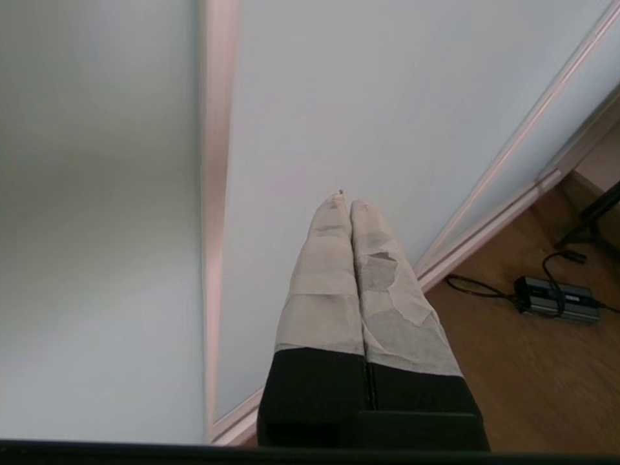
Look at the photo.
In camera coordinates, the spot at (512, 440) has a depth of 100.6 centimeters.
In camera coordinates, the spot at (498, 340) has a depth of 118.7 centimeters.
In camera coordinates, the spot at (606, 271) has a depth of 134.8 centimeters.
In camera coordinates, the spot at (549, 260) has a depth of 137.0 centimeters.
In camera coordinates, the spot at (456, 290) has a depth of 127.0 centimeters.
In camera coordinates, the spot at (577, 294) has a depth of 126.6 centimeters.
